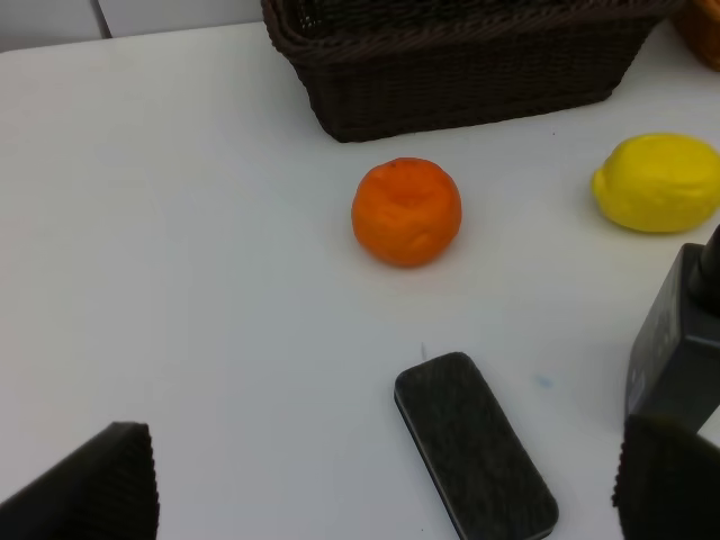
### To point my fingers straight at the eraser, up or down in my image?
down

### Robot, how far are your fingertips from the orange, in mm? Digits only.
339

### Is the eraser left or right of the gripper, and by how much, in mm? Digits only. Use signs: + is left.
-60

